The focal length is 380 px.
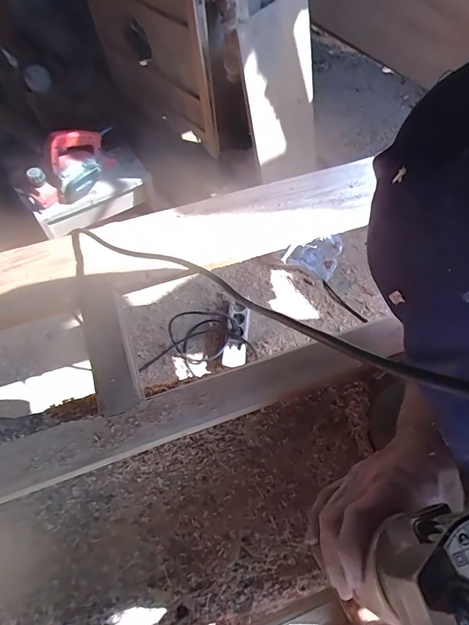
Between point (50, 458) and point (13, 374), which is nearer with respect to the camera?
point (50, 458)

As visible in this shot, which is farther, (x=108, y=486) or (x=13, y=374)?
(x=13, y=374)

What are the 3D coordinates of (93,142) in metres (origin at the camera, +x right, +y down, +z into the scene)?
(-0.434, -0.524, 1.165)

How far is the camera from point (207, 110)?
0.995 m

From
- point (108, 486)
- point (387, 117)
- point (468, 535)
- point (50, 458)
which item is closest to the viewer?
point (468, 535)

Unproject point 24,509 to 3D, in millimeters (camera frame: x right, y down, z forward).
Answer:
(-240, 225, 433)

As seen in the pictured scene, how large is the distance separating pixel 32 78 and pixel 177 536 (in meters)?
1.889

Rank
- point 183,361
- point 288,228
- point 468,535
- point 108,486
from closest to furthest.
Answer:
point 468,535
point 108,486
point 288,228
point 183,361

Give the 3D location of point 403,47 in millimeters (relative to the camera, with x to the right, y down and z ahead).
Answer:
(727, -1139, 1628)

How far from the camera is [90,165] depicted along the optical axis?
1.143 m

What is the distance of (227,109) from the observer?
1.022 metres

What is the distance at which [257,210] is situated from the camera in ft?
1.872

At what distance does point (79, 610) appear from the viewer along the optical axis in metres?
0.386

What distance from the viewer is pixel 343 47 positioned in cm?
183.7

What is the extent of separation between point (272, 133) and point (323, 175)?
519mm

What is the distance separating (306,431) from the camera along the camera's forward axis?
0.469 m

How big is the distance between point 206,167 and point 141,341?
23.26 inches

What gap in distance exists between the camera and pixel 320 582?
385 mm

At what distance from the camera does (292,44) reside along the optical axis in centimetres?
99.8

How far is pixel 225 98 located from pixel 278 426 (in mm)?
863

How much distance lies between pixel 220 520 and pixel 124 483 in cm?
12.0

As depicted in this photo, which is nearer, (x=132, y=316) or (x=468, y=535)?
(x=468, y=535)

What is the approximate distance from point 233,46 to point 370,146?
2.645ft
